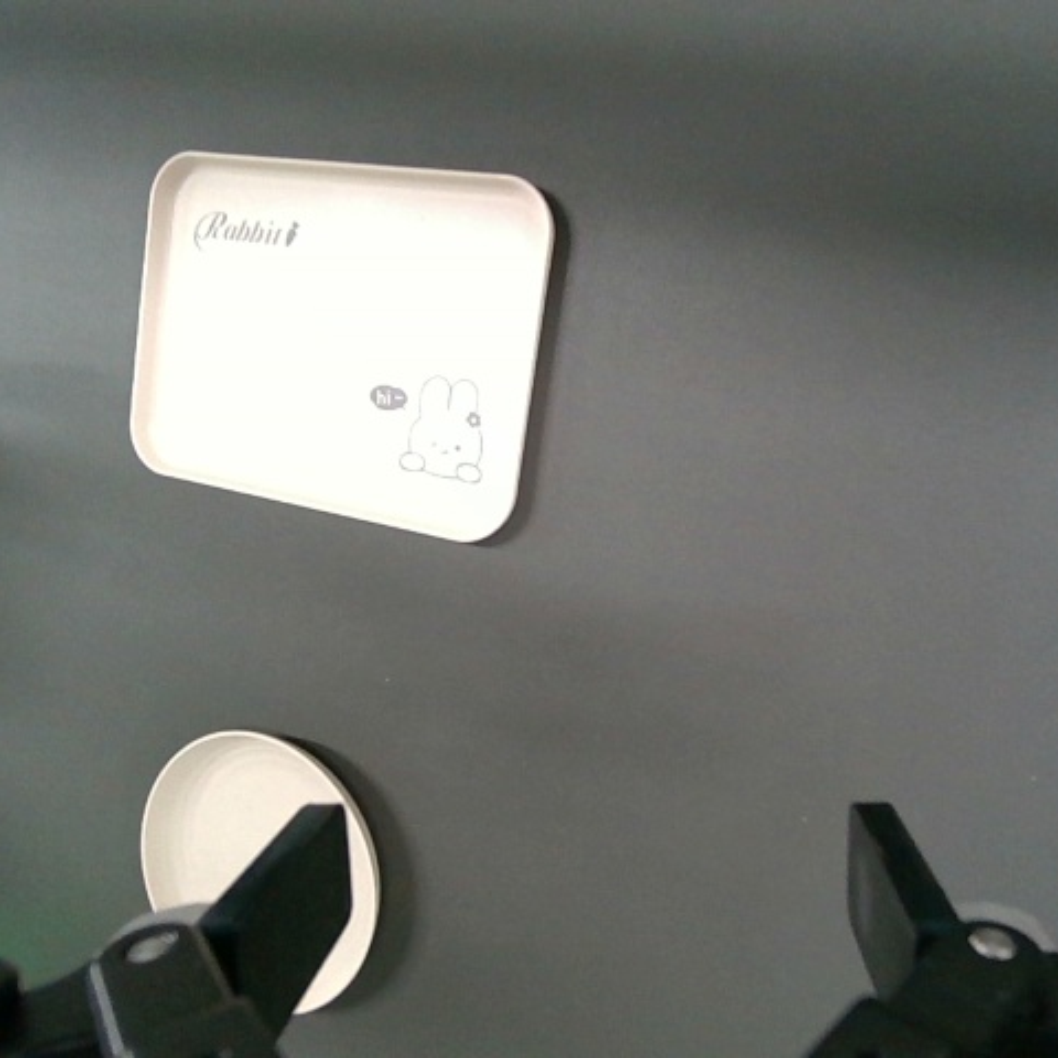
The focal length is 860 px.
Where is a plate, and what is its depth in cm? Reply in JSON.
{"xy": [340, 314], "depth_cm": 55.6}
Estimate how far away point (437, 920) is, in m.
0.569
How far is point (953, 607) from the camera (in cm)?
45.5
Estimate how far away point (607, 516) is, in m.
0.512
